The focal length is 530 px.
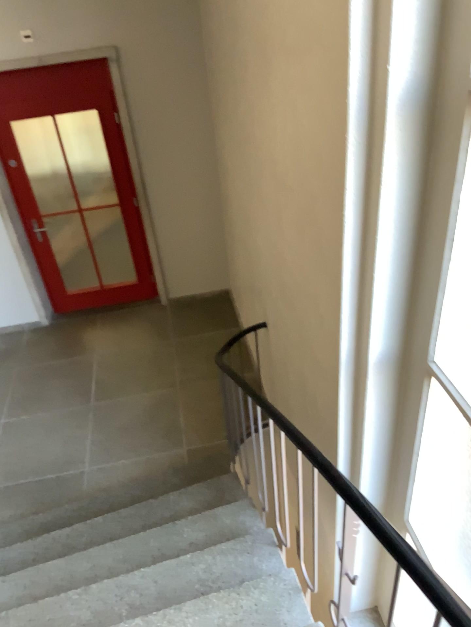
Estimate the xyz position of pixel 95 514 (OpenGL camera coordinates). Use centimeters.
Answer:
(-88, -132, -336)

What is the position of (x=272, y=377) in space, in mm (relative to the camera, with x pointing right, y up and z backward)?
(274, -509, -3809)

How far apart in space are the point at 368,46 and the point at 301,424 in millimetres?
2192

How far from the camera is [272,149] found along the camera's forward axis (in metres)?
2.51

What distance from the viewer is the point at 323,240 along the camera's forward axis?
6.36 feet

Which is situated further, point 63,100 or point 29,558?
point 63,100

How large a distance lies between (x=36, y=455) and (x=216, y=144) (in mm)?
2980

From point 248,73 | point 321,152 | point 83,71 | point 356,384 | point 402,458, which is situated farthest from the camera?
point 83,71

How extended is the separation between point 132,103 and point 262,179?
6.73 ft

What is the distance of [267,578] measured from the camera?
7.79ft

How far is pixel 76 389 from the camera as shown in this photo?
4598mm

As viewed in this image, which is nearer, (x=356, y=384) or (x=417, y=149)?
(x=417, y=149)

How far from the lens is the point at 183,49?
14.1 feet

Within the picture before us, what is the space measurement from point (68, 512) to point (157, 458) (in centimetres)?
71

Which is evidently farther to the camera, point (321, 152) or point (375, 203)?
point (321, 152)

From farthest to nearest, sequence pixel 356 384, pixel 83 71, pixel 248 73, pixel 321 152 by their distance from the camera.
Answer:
pixel 83 71 > pixel 248 73 > pixel 356 384 > pixel 321 152

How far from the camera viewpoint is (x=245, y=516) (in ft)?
9.39

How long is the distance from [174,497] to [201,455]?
20.8 inches

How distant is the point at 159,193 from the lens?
15.9 feet

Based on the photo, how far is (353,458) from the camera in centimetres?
223

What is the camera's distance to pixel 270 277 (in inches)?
127

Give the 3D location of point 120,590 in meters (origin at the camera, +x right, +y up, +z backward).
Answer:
(-0.54, -1.35, -2.50)

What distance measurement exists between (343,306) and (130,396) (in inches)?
119
